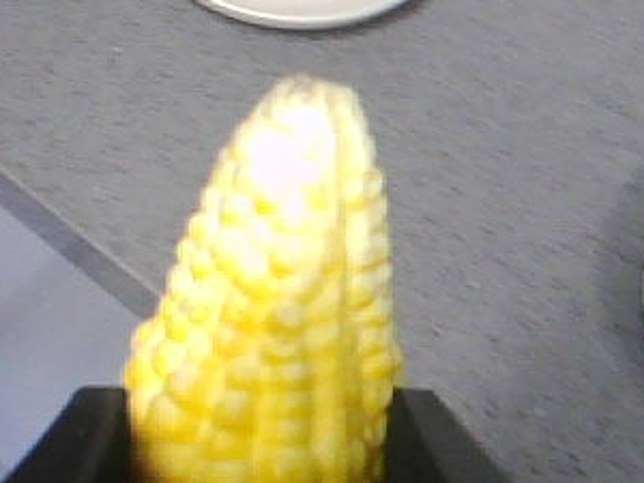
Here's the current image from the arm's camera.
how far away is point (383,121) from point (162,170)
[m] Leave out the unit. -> 0.122
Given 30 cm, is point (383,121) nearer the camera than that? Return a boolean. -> False
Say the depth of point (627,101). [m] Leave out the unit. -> 0.595
